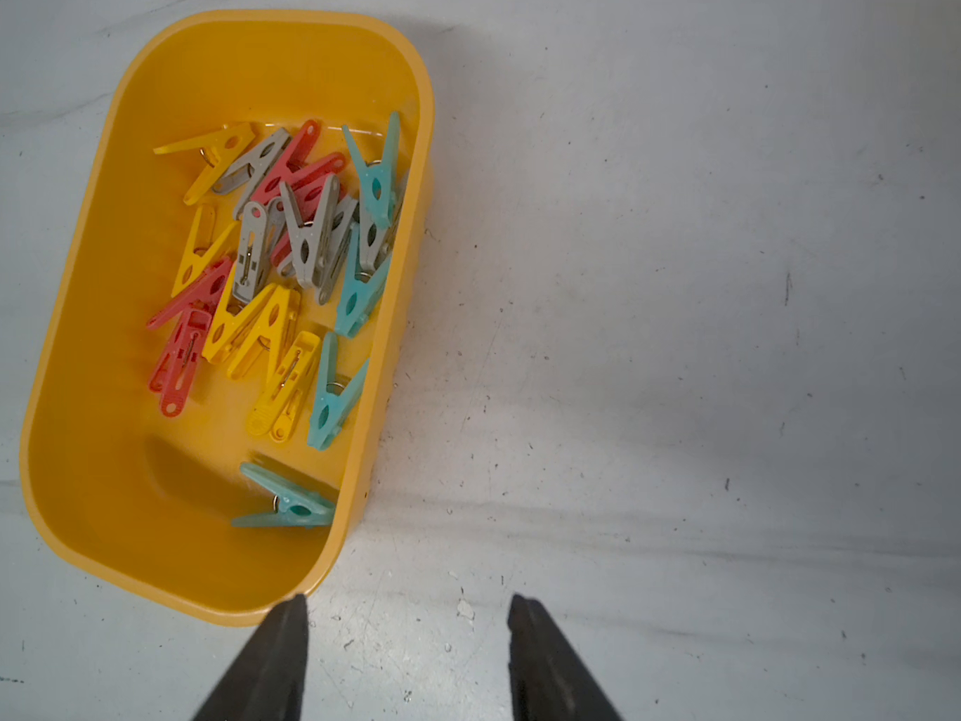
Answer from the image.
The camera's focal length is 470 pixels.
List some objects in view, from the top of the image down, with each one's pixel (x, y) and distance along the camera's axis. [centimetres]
1. yellow clothespin: [218, 149], 27.1 cm
2. gray clothespin: [253, 165], 27.2 cm
3. red clothespin: [288, 169], 26.7 cm
4. blue clothespin: [376, 181], 24.4 cm
5. gray clothespin: [335, 249], 25.3 cm
6. yellow clothespin: [194, 262], 27.3 cm
7. gray clothespin: [251, 266], 25.4 cm
8. red clothespin: [205, 291], 26.2 cm
9. blue clothespin: [359, 299], 24.7 cm
10. yellow clothespin: [274, 328], 25.2 cm
11. yellow clothespin: [227, 328], 26.0 cm
12. red clothespin: [174, 374], 25.7 cm
13. blue clothespin: [331, 410], 24.1 cm
14. yellow clothespin: [275, 413], 23.3 cm
15. yellow plastic tray: [139, 499], 25.8 cm
16. blue clothespin: [296, 505], 24.1 cm

